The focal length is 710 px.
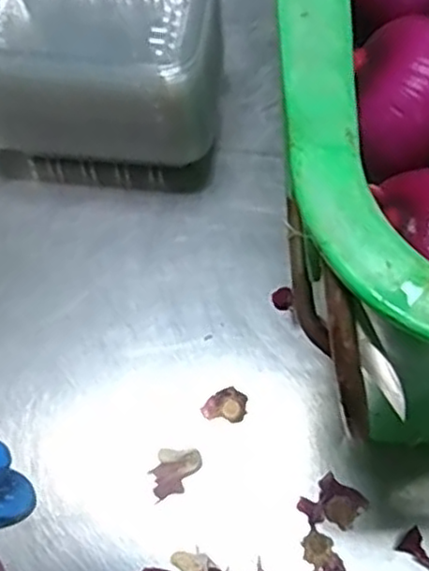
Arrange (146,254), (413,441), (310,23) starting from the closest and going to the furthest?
(310,23) < (413,441) < (146,254)

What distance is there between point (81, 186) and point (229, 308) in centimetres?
17.0

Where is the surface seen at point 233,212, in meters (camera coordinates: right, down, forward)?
(0.015, -0.056, 0.557)

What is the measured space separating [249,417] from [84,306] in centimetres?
15.1

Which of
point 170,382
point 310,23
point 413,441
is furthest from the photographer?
point 170,382

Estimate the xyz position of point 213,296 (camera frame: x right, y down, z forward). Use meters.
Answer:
(-0.001, 0.008, 0.534)

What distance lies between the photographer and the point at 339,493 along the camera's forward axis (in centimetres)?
46.4

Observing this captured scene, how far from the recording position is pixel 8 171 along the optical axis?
0.59m

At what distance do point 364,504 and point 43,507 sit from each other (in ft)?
0.70

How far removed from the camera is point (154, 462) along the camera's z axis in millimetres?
480

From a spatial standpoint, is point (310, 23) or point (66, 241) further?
point (66, 241)

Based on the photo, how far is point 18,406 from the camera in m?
0.51

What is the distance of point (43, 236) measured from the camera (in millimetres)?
567

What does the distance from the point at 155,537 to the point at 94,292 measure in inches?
7.38

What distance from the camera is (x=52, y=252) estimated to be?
1.840ft

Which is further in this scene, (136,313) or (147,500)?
(136,313)

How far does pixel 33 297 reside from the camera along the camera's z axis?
1.788ft

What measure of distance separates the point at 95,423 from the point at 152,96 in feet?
0.74

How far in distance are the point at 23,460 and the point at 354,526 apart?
229 millimetres

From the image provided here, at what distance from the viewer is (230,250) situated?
0.55 m

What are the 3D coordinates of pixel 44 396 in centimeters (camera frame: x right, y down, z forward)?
(-12.0, 7.9, 51.3)

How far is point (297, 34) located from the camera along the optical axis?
23.6 centimetres

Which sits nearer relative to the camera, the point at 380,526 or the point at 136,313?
the point at 380,526
